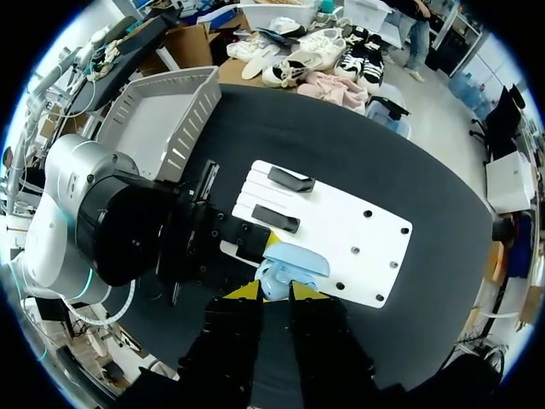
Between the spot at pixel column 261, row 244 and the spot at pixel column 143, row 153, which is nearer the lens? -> the spot at pixel column 261, row 244
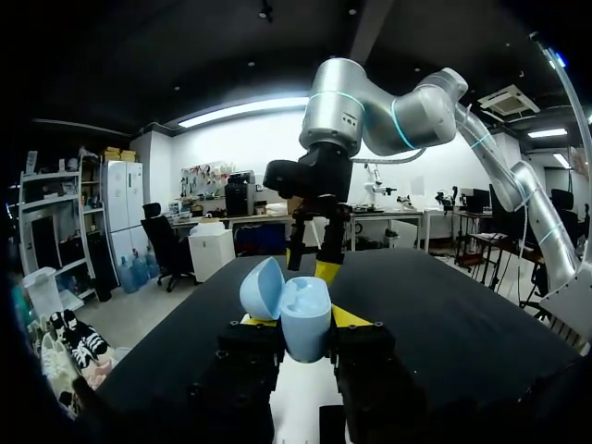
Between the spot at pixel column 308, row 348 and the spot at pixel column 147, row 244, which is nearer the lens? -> the spot at pixel column 308, row 348
